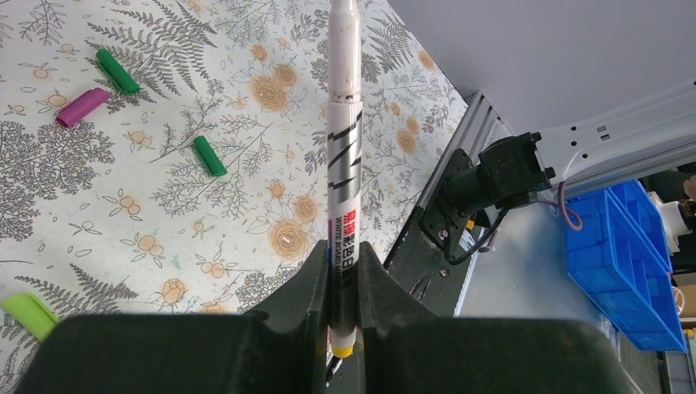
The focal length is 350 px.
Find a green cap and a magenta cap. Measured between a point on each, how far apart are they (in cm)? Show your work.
Green cap: at (121, 80), depth ≈ 30.4 cm
Magenta cap: at (95, 96), depth ≈ 28.5 cm
Difference in the image plane ≈ 2.2 cm
Depth difference = 30.4 − 28.5 = 1.9 cm
Total distance = √(difference in the image plane² + depth difference²) = √(2.2² + 1.9²) = 2.9 cm
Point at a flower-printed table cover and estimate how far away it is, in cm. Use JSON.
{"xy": [141, 235], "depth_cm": 28.2}
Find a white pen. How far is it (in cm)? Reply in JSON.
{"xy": [344, 114], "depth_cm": 9.1}
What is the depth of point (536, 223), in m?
0.703
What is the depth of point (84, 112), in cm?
27.9
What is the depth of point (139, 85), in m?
0.320
